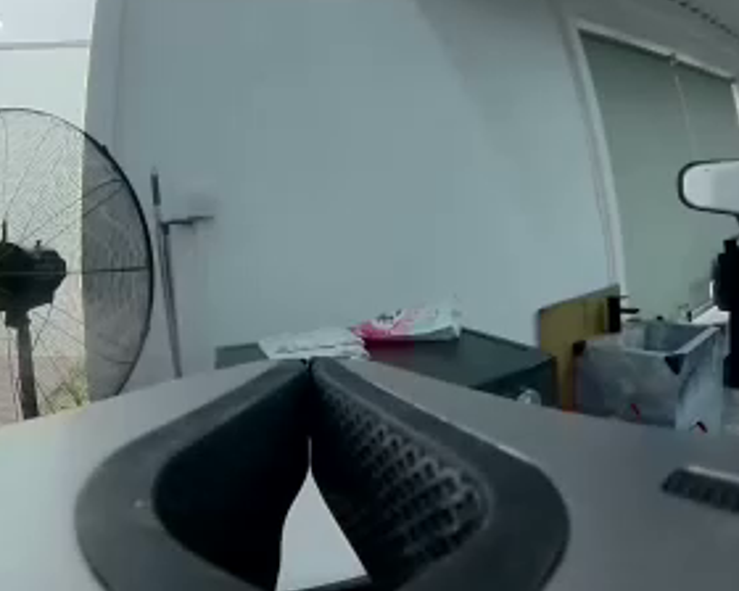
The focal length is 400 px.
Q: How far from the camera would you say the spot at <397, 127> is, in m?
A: 1.50
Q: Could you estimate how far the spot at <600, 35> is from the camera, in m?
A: 2.20
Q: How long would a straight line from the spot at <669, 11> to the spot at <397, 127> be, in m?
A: 3.07
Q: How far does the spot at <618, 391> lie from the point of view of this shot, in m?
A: 1.72
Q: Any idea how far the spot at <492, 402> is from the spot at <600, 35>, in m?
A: 3.15
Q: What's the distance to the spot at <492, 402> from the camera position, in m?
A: 0.10
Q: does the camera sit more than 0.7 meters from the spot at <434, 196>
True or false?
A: true
